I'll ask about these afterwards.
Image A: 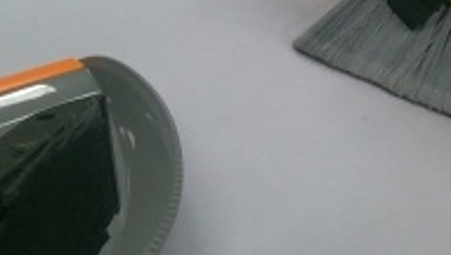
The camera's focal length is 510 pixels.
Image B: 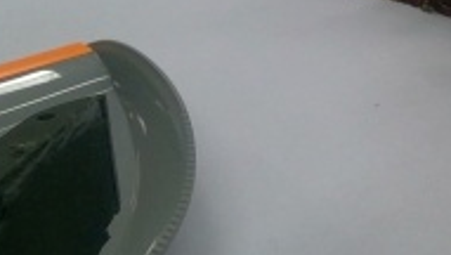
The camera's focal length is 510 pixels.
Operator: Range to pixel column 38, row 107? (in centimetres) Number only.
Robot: 23.0
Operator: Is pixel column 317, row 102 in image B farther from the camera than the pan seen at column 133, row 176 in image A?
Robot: yes
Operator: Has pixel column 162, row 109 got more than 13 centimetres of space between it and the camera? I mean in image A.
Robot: yes
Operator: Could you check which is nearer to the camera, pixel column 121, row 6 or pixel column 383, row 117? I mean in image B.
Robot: pixel column 383, row 117
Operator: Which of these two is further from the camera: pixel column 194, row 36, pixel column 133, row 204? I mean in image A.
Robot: pixel column 194, row 36
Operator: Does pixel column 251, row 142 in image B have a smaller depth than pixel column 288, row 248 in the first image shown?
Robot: no
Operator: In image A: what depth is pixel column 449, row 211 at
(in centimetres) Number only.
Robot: 21.8
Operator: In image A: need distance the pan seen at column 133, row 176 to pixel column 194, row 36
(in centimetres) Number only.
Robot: 11.9
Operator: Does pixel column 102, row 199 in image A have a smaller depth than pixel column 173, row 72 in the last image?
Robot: yes
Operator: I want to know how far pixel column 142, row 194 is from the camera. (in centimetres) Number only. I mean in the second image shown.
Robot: 19.9
